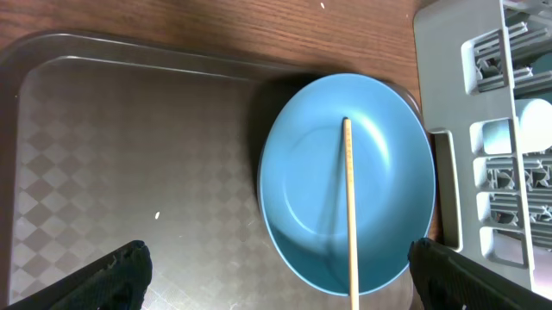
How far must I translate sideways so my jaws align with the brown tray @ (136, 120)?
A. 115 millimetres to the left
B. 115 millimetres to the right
A.
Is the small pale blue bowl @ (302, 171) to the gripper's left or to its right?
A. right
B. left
A.
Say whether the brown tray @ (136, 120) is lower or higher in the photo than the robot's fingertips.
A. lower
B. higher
B.
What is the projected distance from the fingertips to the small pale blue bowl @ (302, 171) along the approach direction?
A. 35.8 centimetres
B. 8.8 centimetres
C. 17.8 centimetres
C.
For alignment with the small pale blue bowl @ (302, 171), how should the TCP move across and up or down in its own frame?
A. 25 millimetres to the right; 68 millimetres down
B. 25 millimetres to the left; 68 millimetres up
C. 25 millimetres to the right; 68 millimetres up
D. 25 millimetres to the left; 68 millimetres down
A.
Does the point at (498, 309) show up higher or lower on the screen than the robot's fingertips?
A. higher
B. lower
B.
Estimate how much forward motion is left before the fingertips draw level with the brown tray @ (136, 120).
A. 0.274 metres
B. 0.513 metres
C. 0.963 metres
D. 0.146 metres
D.
